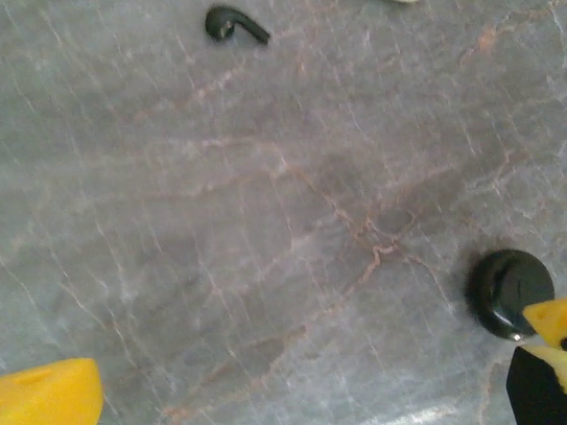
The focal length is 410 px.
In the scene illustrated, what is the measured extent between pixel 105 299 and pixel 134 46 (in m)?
0.118

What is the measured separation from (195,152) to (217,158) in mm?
11

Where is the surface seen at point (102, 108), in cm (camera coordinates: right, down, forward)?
(-8.2, -4.8, 19.0)

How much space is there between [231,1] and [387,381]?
0.211 meters

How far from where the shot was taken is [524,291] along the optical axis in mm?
212

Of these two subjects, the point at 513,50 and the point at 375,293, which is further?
the point at 513,50

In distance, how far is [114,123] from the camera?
0.190m

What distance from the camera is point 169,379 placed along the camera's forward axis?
7.24 inches

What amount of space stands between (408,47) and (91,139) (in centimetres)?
17.7

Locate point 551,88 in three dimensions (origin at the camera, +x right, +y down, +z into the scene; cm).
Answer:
(17.3, -8.0, 25.8)

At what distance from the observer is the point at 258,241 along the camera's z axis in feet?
0.658

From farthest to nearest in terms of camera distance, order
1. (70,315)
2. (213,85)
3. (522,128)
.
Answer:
(522,128), (213,85), (70,315)

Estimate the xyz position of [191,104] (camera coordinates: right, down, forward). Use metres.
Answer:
(-0.044, -0.052, 0.200)

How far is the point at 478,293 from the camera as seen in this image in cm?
21.5

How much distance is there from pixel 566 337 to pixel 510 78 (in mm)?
176

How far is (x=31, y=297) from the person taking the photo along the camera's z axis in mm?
174

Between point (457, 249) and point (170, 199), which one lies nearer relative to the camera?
point (170, 199)

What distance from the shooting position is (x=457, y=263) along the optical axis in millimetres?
227

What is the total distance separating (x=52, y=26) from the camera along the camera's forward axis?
7.42 inches

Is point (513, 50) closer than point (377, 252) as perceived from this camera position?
No

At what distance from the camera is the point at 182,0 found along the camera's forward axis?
20.4cm

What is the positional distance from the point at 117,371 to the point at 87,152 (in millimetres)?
97

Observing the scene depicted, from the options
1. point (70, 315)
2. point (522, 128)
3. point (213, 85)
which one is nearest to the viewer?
point (70, 315)
